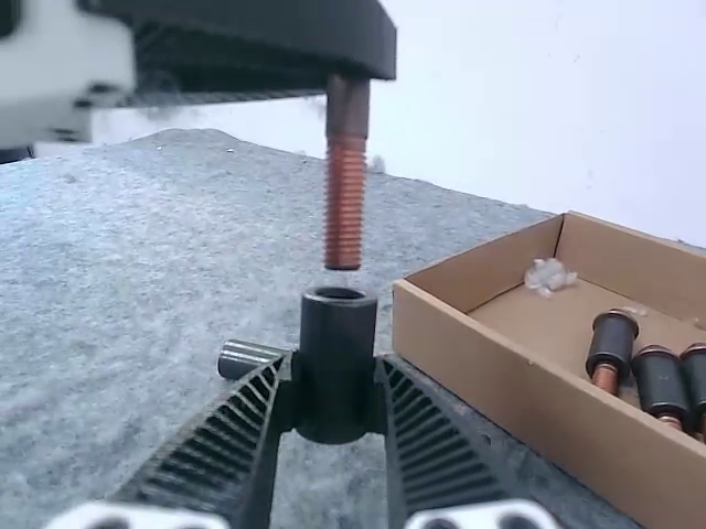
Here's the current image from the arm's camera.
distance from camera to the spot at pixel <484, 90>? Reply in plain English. From where the picture was taken, the spot at pixel <484, 90> is about 41.1 cm away.
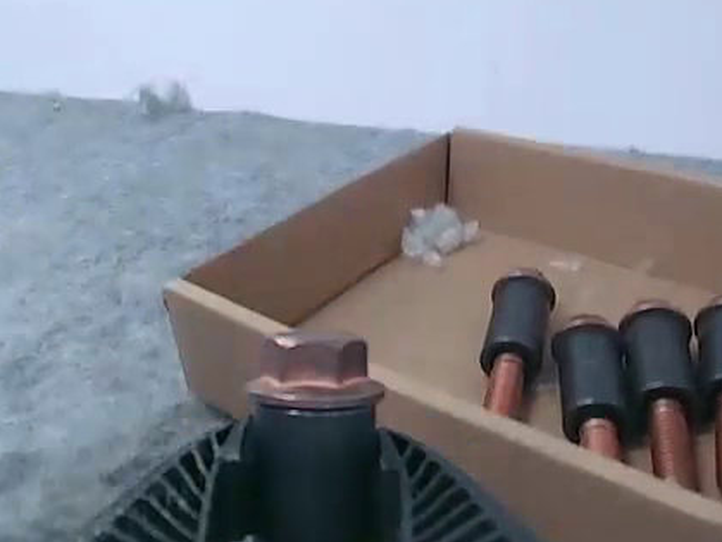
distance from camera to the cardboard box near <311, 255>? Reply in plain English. From where the picture was taken, the cardboard box near <311, 255> is about 25.7 cm away.
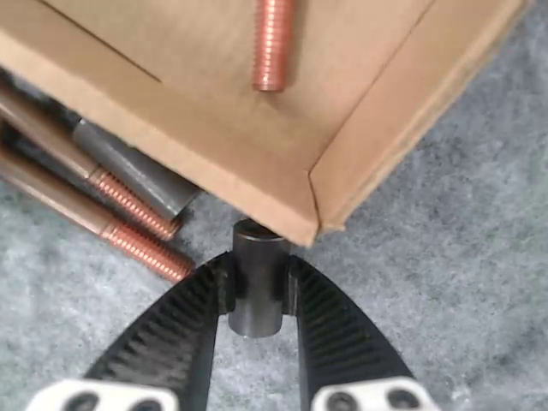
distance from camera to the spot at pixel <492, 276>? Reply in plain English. From where the picture was taken, the spot at pixel <492, 276> is about 13.8 cm away.
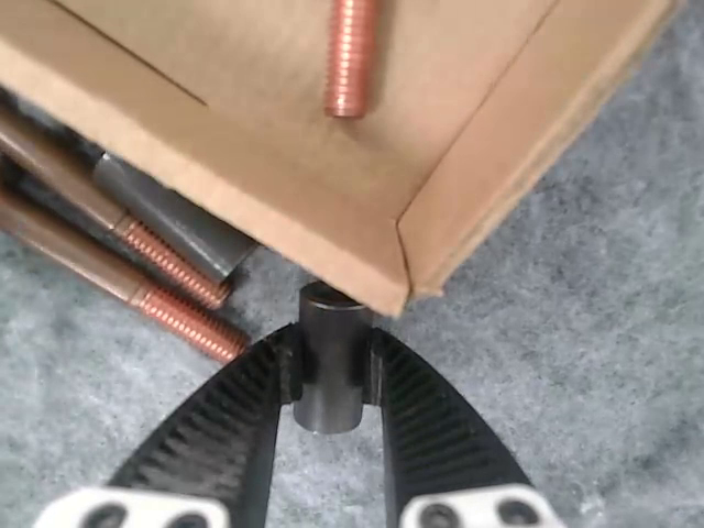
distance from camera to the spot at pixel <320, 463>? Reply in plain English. From where the picture was taken, the spot at pixel <320, 463> is about 14.7 cm away.
